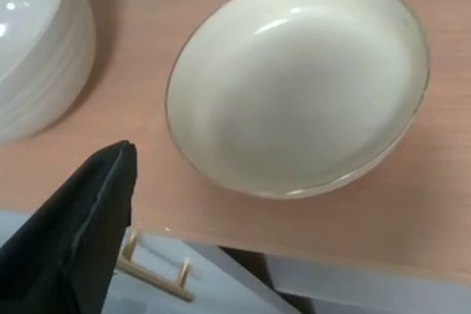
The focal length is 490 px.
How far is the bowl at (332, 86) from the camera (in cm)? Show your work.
Physical span: about 13.4 cm
Edge pixels: (168, 86), (426, 86)
Apparent span = 426 - 168 = 258 px
Distance = focal length * physical span / apparent span = 490 * 13.4 / 258 = 25.4 cm
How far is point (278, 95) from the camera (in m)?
0.264
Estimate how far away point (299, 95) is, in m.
0.261
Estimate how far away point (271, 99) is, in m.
0.264
